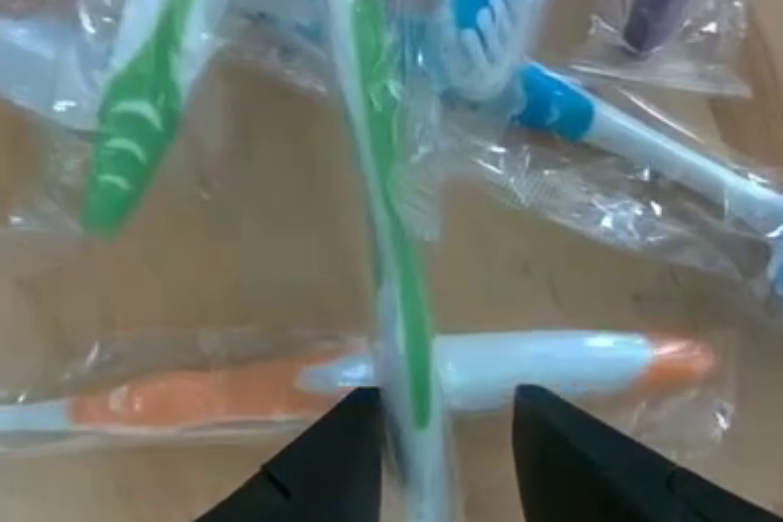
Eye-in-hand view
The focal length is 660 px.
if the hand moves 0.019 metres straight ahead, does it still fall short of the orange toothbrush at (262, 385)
no
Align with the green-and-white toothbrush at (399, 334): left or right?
left
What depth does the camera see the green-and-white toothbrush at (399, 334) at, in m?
0.107 metres
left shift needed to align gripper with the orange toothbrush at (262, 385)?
yes
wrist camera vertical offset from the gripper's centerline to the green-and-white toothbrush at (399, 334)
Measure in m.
up: 0.014 metres
